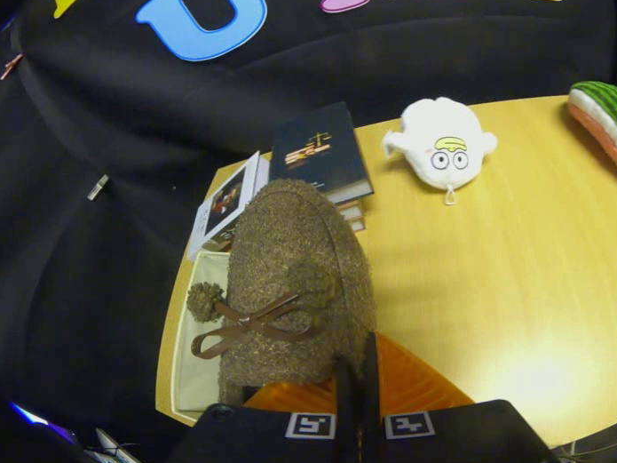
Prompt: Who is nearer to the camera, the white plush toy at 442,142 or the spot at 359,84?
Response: Pretty sure it's the white plush toy at 442,142.

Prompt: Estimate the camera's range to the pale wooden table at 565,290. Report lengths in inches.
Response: 10.9 inches or so.

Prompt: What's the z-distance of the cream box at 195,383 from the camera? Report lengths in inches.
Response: Roughly 12.9 inches.

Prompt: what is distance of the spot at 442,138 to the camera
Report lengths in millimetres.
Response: It's roughly 416 millimetres from the lens.

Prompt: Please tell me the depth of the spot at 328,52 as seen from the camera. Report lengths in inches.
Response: It's 23.7 inches away.

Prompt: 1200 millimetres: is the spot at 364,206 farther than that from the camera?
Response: No

